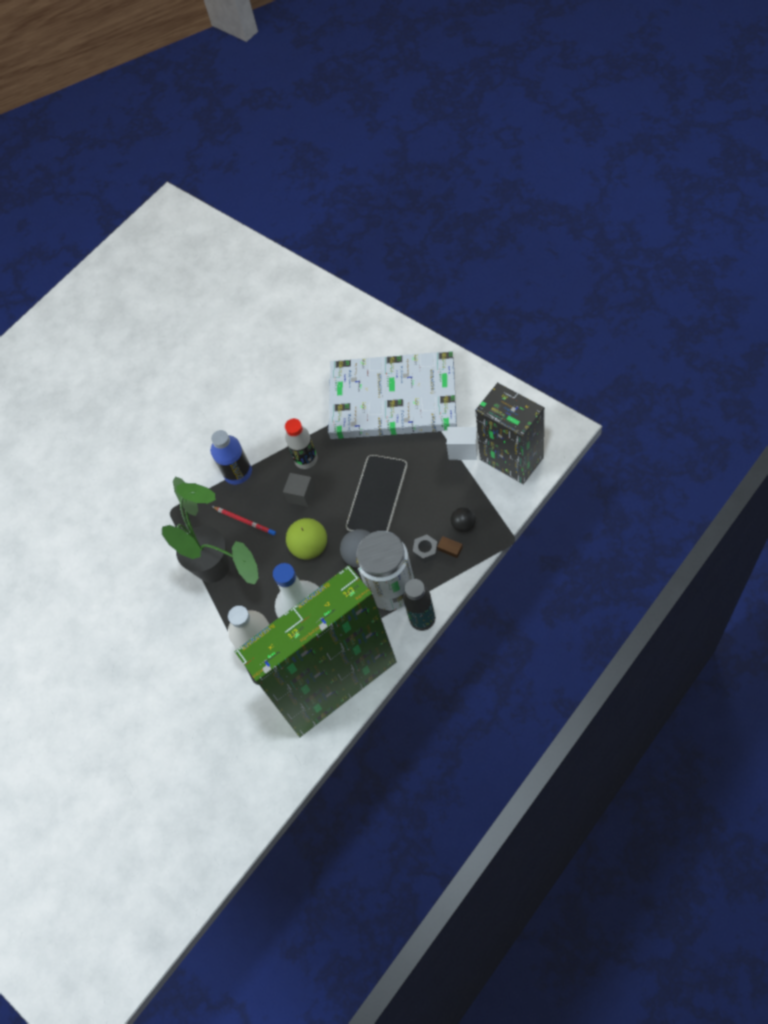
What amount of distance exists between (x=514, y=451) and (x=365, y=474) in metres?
0.282

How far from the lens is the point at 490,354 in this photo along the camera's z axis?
2.727 metres

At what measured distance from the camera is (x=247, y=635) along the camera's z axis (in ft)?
5.064

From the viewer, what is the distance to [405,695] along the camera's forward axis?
2326 mm

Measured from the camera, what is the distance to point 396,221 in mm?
2985

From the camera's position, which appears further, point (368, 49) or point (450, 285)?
point (368, 49)

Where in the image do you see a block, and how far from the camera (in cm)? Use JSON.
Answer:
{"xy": [462, 443], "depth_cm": 177.8}

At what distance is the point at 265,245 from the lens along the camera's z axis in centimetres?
212.1

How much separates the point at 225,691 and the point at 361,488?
1.396ft

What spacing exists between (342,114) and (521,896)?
2.486 metres

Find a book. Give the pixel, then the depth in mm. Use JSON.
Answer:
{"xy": [392, 395], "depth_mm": 1881}

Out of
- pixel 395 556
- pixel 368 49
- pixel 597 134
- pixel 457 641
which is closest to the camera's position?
pixel 395 556

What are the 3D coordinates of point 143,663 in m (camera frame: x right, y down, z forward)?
(-0.407, 0.256, 1.725)

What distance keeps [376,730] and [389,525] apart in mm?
701

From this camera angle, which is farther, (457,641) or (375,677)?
(457,641)

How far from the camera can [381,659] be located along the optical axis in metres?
1.612

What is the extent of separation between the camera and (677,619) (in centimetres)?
128.3

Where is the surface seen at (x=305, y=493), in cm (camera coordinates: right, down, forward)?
(-13.8, -3.3, 179.3)

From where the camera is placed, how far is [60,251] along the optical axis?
310.5 cm
